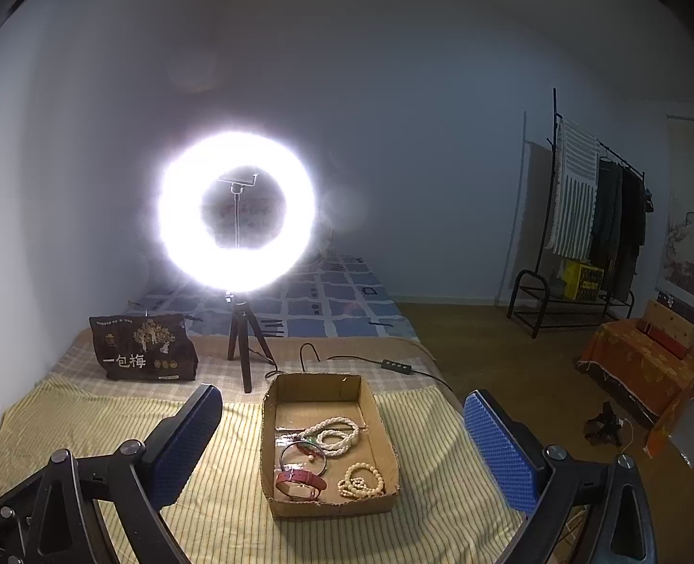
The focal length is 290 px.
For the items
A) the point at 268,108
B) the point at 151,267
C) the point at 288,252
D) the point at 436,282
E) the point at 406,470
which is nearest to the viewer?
the point at 406,470

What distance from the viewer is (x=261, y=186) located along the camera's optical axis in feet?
1.522

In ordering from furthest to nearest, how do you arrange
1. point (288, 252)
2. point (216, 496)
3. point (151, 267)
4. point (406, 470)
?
point (151, 267) > point (288, 252) > point (406, 470) > point (216, 496)

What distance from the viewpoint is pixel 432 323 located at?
171.7cm

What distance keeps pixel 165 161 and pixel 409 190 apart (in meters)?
1.413

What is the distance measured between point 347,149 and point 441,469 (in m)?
1.713

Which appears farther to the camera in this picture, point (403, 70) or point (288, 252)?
point (403, 70)

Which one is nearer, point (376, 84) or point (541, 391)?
point (541, 391)

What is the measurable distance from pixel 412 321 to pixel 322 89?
155.3cm

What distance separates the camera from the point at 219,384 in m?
0.532

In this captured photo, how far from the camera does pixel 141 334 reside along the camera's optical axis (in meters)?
0.476

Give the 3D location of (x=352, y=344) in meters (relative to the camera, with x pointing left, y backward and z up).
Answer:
(-0.014, -0.740, -0.161)

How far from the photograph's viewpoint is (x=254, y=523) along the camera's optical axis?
0.263 metres

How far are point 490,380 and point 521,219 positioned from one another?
1393mm

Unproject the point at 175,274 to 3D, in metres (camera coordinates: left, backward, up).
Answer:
(0.812, -1.219, 0.047)

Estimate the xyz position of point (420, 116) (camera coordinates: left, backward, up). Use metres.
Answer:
(-0.476, -1.652, 1.082)

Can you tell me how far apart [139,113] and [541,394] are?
6.646 ft

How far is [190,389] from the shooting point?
502mm

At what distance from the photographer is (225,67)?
4.580ft

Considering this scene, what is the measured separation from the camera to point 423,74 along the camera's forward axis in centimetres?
156.0

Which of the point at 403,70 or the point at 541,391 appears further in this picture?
the point at 403,70

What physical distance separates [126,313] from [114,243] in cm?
24.5

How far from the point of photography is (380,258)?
6.243ft
